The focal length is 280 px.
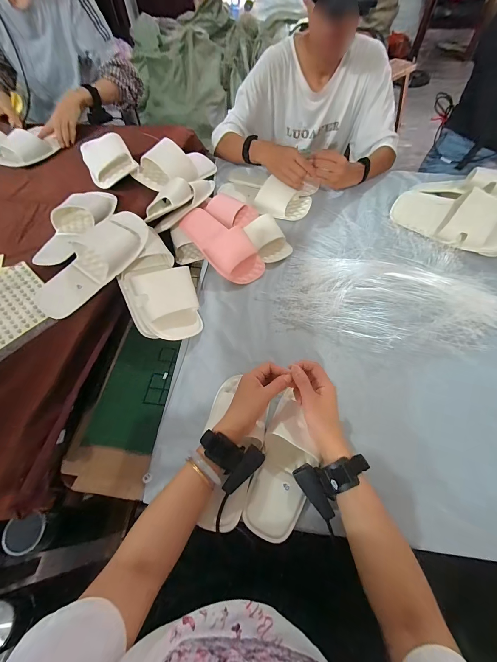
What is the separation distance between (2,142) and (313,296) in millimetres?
870

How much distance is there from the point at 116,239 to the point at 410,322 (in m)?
0.577

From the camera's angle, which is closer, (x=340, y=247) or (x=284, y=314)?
(x=284, y=314)

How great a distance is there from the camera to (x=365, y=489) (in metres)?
0.362

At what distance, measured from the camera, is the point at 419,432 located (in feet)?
1.504

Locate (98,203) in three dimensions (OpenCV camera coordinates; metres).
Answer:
(-0.314, -0.267, 0.584)

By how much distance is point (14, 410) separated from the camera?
0.408 meters

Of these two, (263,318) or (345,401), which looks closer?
(345,401)

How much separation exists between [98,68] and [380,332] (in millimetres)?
1124

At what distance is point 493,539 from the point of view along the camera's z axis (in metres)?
0.392

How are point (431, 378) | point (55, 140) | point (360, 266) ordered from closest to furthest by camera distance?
point (431, 378)
point (360, 266)
point (55, 140)

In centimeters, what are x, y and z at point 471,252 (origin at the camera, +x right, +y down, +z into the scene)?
(53.2, -18.7, 66.8)

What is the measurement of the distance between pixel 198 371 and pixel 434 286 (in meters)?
0.528

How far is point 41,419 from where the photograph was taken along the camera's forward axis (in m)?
0.409

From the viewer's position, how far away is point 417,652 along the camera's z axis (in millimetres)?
272

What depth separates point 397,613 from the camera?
0.977ft

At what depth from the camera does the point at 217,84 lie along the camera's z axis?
1.588 m

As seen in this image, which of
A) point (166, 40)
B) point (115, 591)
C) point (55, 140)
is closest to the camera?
point (115, 591)

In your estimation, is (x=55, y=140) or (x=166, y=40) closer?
(x=55, y=140)

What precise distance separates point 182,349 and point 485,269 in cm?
70.7

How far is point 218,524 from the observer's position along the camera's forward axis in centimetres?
39.5

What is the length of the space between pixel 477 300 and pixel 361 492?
0.480 metres

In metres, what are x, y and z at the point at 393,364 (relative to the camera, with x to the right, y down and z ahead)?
(0.266, 0.061, 0.515)
